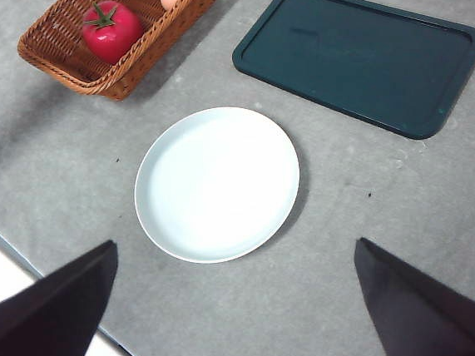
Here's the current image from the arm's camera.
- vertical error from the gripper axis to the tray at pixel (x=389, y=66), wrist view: up 1.6 centimeters
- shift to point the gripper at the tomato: left 15.6 centimeters; up 5.6 centimeters
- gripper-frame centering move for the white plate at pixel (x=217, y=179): left 2.1 centimeters; down 10.0 centimeters
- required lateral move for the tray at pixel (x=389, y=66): right
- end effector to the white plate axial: 28.2 centimeters
